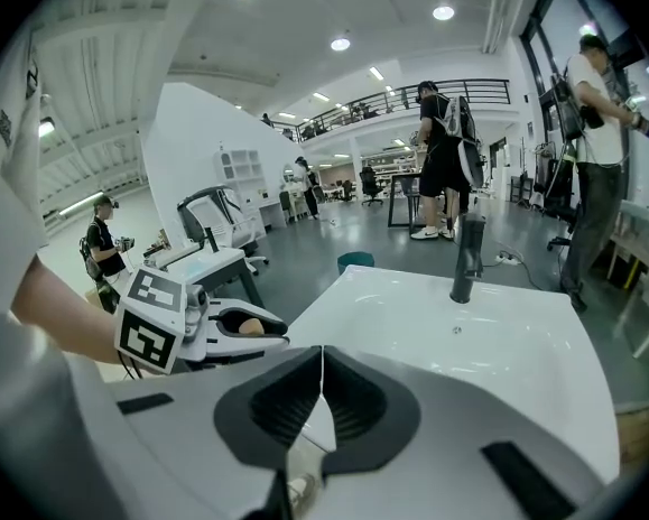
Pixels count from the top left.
Tell me how far into the scene pixel (405,270) sits, measured from the camera. Use m. A rough figure will do. Tell me briefly.
=> 1.4 m, roughly.
Please estimate how far pixel (405,270) lies from pixel (311,180). Use m. A rough figure will do. Tell me briefly.
=> They're about 3.2 m apart.
Estimate how far from the lens pixel (278,239) is. Use m. A rough figure will do. Tell me briefly.
=> About 3.2 m.
What distance is pixel (390,268) from the camera at, in m? A rough figure will do. Tell me briefly.
=> 1.5 m from the camera.
distance pixel (278,239) and pixel (248,146)
Use m. A rough figure will do. Tell me briefly.
=> It comes to 2.5 m.
Depth check: is pixel (311,180) in front of pixel (417,165) from the camera's point of view?
=> yep
closest to cam between pixel (248,146) and pixel (438,188)? Tell me briefly.
=> Pixel (438,188) is nearer the lens.
